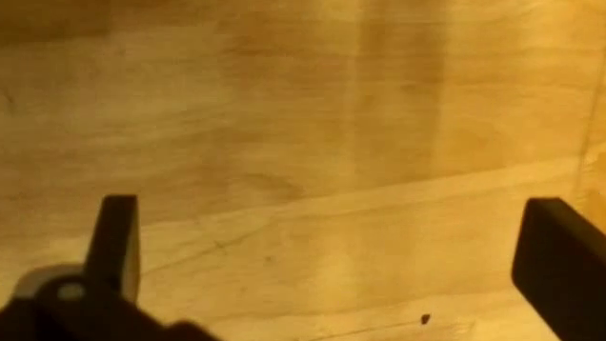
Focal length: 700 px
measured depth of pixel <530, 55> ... 267 mm
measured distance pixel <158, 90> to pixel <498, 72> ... 124 mm
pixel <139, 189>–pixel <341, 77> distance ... 81 mm
